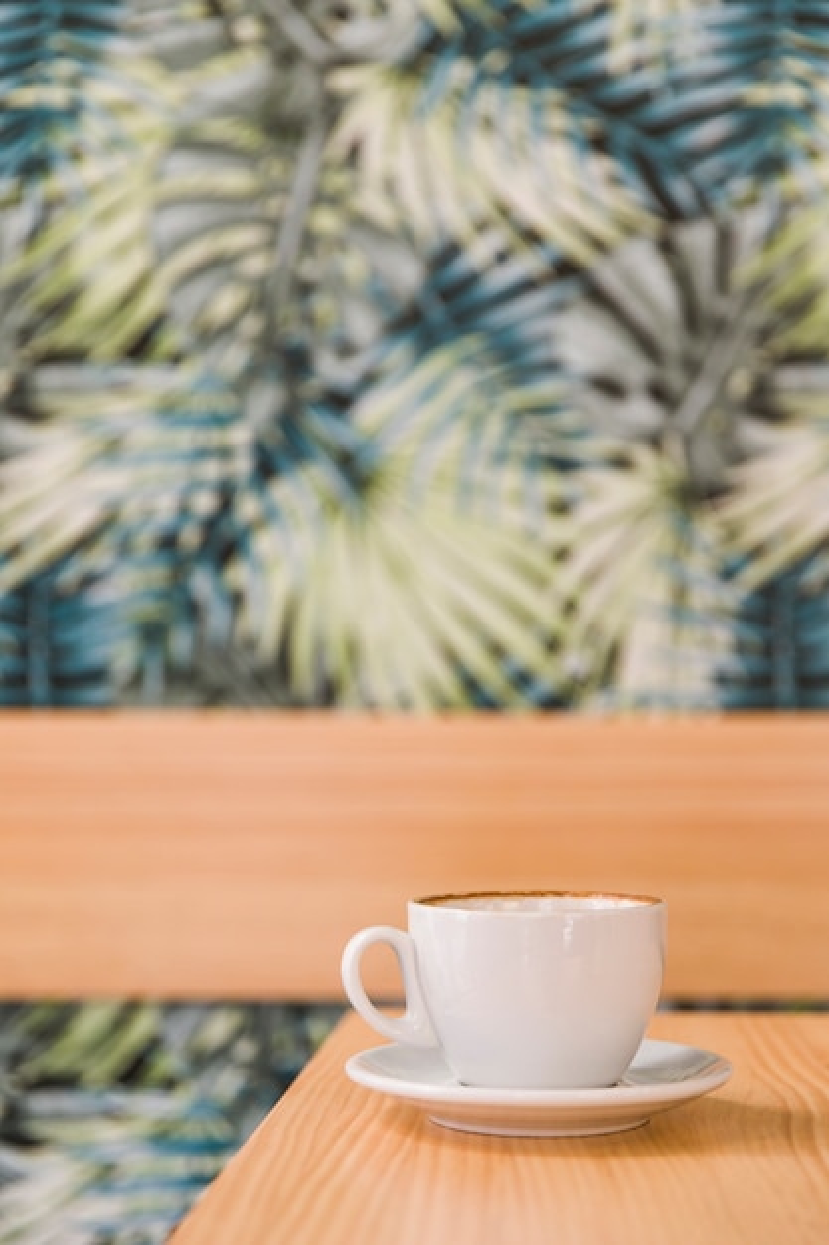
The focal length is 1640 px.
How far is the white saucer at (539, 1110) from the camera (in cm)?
64.8
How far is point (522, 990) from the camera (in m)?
0.664
